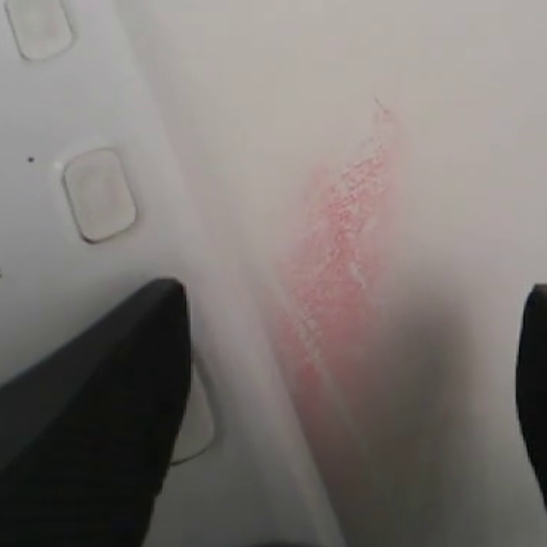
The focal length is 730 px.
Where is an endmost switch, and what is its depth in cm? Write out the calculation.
Pixel: (96, 182)
Edges: (85, 153), (112, 235)
Span in pixels = sqrt((112 - 85)**2 + (235 - 153)**2) = 86 px
Physical span ~ 1.7 cm
Depth = focal length * physical span / span in pixels = 730 * 1.7 / 86 = 14.4 cm
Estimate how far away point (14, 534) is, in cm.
6.2
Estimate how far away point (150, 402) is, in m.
0.101
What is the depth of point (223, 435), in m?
0.126
